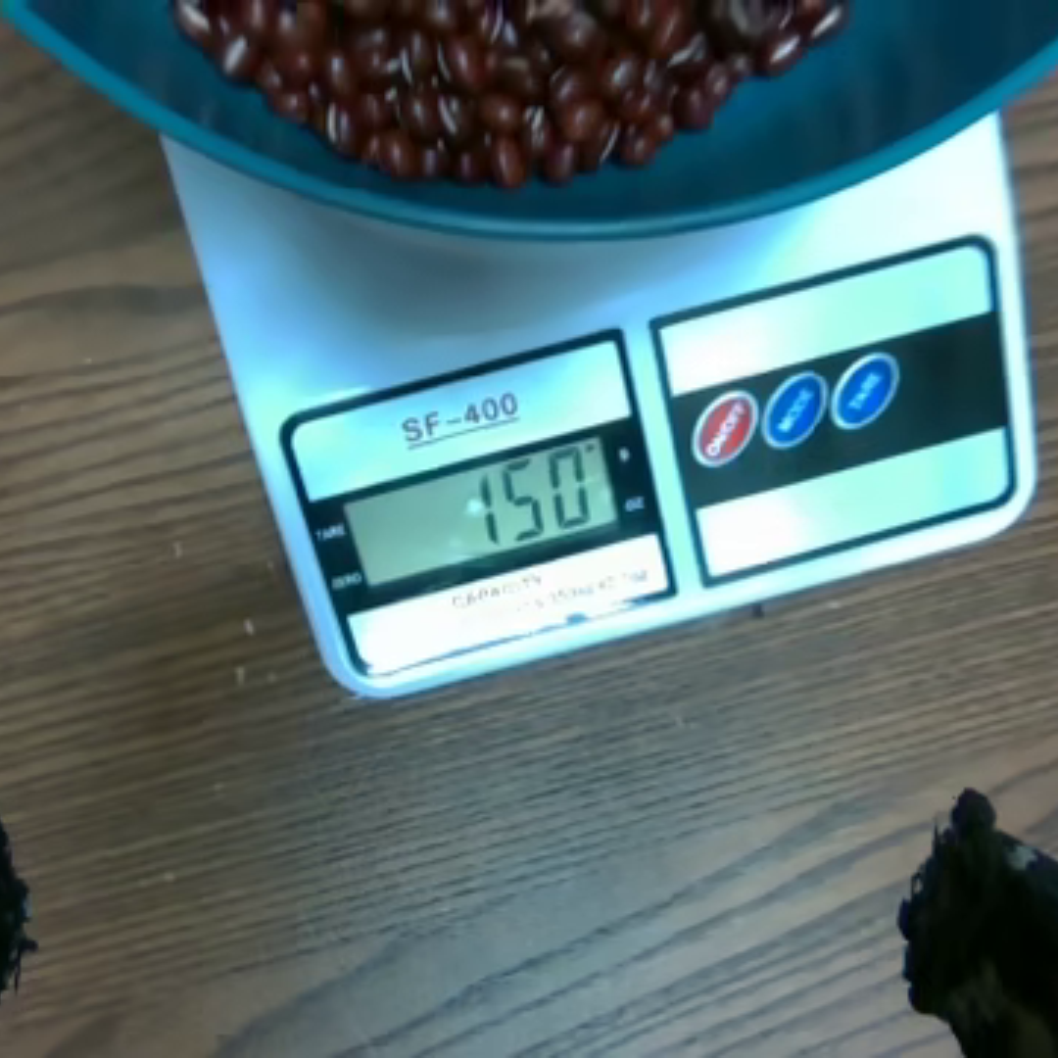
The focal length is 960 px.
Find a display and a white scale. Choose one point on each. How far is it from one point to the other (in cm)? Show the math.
Display: at (495, 509), depth ≈ 19.1 cm
White scale: at (598, 439), depth ≈ 18.8 cm
Difference in the image plane ≈ 2.4 cm
Depth difference = 19.1 − 18.8 = 0.3 cm
Straight-line distance = √(difference in the image plane² + depth difference²) = √(2.4² + 0.3²) = 2.4 cm
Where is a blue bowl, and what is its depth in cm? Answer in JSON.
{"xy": [927, 63], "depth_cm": 11.9}
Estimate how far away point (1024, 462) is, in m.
0.195
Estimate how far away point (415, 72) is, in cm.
14.0
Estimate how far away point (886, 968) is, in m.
0.230
